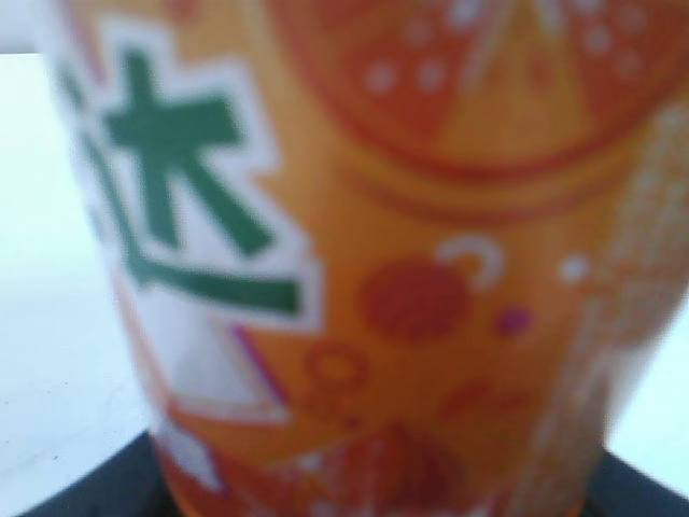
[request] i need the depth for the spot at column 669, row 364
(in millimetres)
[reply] Roughly 204 millimetres from the viewpoint.
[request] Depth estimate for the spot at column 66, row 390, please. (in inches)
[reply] Roughly 7.6 inches from the viewpoint.
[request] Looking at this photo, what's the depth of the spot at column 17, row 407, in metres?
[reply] Estimated at 0.187 metres.
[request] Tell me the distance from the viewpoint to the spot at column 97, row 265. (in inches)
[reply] Approximately 10.1 inches.
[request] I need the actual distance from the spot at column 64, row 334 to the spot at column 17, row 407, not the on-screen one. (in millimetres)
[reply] Roughly 36 millimetres.
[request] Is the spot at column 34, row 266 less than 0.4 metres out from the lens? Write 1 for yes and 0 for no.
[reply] 1
